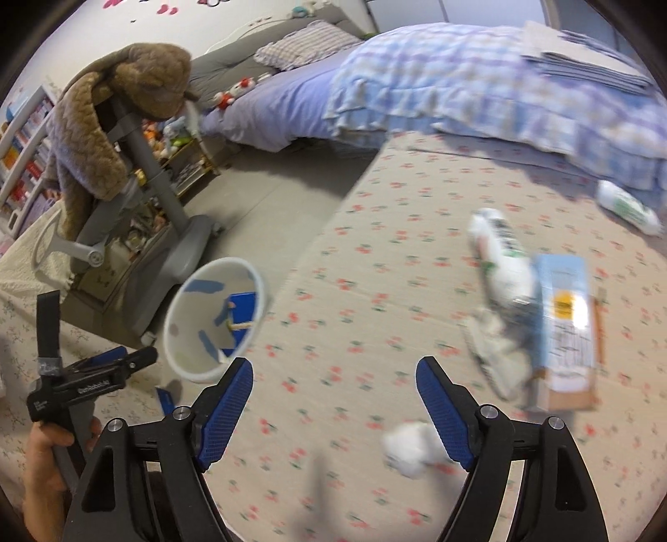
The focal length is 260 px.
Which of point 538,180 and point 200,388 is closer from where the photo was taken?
point 538,180

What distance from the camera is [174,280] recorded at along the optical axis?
834 mm

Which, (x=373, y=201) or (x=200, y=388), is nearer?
(x=373, y=201)

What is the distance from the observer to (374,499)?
14.7cm

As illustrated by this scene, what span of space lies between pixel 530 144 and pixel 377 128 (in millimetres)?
288

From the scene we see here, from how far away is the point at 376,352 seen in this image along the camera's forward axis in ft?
0.692

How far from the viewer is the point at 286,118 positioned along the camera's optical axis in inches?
27.67

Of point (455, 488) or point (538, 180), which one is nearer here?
point (455, 488)

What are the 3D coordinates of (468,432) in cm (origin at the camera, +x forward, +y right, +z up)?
(6.2, 4.0, -4.2)

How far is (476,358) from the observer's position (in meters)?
0.178

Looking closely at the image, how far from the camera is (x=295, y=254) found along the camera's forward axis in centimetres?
76.7

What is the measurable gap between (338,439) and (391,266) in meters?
0.166

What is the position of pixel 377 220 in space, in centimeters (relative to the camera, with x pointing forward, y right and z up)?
(28.7, 4.8, 8.4)

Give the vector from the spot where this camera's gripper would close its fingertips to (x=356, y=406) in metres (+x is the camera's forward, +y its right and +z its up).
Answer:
(0.064, 0.015, -0.054)

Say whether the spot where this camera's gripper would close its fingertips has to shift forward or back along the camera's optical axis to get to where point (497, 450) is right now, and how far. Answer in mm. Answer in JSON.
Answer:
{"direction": "back", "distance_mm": 77}

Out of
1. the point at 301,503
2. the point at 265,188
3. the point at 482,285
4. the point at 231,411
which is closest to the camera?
the point at 231,411

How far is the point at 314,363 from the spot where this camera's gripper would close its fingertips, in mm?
101

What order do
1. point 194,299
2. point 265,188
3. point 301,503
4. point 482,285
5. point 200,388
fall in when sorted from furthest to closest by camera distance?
point 265,188
point 200,388
point 194,299
point 482,285
point 301,503

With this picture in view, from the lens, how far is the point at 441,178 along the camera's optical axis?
0.945ft

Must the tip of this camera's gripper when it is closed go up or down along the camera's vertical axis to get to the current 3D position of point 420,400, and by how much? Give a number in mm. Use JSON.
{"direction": "down", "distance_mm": 46}

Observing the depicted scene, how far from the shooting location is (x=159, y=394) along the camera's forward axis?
60.6cm

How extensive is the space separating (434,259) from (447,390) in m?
0.177

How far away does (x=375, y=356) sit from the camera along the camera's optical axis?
209mm

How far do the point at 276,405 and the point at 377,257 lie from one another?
175 mm

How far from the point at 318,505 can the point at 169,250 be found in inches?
42.62

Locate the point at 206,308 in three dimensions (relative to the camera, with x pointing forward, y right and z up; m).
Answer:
(0.408, -0.224, -0.027)

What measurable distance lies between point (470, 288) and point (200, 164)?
1.722m
